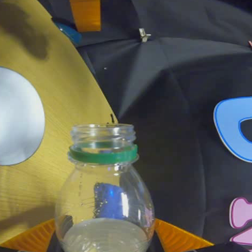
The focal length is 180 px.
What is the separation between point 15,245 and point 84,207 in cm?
5.3

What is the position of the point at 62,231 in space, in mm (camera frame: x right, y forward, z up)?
(-35, 78, -66)

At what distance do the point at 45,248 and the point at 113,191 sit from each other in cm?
5.6

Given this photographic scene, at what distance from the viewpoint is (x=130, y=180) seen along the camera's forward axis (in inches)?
3.54

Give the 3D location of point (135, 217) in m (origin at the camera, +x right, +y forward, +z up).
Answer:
(0.007, 0.082, -0.054)

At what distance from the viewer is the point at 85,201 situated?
8.0 cm

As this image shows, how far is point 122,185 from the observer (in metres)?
0.09

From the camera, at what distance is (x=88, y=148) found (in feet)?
0.28

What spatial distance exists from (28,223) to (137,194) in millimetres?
156

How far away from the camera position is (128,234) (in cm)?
7.8

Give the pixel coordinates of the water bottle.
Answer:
[104, 200]

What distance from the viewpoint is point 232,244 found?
6.5cm

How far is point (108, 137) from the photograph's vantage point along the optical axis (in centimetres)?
8.7

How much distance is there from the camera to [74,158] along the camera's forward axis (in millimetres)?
86

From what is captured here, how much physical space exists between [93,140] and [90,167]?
1.5 cm
